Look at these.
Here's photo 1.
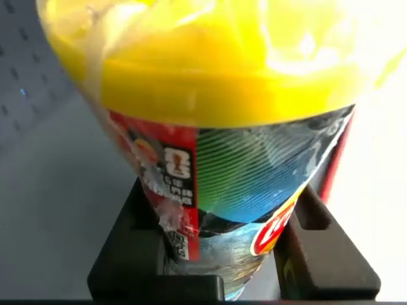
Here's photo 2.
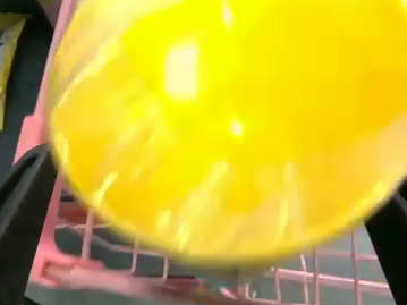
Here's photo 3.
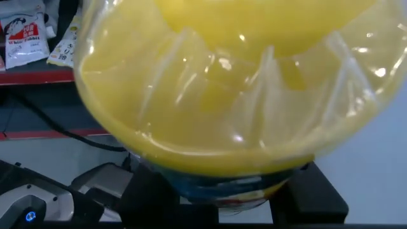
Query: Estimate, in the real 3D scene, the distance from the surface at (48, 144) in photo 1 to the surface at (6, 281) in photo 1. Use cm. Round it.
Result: 13
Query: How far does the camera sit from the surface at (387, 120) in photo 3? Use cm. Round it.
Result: 111
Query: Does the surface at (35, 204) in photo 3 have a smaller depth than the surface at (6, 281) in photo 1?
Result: No.
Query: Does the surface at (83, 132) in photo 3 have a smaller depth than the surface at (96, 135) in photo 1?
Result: No.
